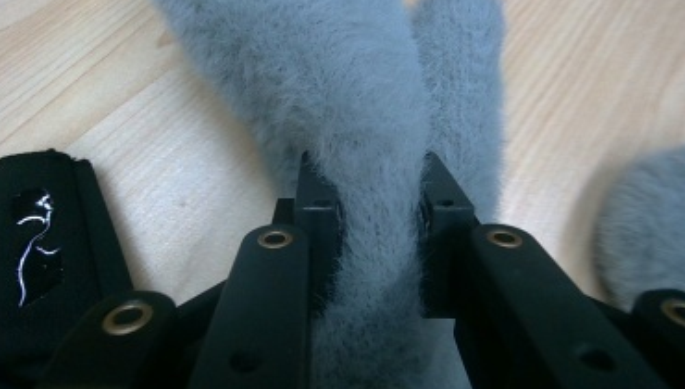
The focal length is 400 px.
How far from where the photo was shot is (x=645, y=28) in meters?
0.177

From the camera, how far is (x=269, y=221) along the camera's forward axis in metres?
0.133

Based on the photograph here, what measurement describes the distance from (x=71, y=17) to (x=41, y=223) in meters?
0.082

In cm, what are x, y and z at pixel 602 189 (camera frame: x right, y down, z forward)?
(9.8, -0.2, 15.1)

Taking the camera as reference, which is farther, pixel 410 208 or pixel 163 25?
pixel 163 25

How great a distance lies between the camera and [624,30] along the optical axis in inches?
6.89

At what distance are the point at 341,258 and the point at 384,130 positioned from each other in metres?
0.030

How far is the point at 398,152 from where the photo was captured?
0.092 meters

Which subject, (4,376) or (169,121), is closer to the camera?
(4,376)

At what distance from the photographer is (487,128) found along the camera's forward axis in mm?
133

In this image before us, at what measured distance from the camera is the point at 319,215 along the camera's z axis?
8.4cm

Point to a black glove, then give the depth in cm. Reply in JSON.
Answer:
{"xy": [10, 249], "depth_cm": 10.6}

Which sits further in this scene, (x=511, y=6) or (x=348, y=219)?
(x=511, y=6)

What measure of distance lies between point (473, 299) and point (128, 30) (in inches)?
5.85

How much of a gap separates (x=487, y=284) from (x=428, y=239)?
0.020 m

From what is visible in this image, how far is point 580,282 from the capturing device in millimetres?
140

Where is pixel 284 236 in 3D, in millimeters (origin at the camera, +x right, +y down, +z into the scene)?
(-11, 8, 79)

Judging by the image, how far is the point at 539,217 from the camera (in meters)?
0.145
